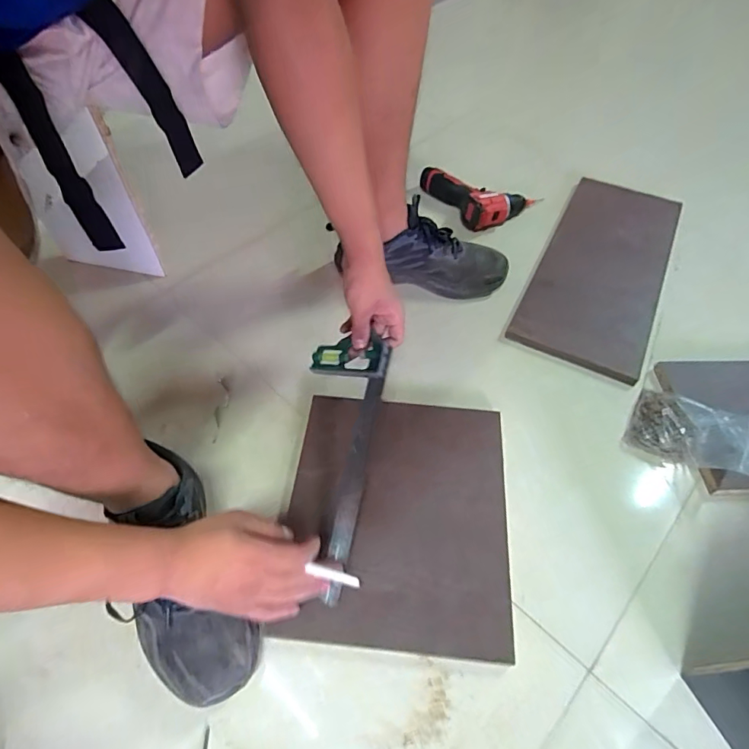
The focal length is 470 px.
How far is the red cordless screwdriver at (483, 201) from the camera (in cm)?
94.2
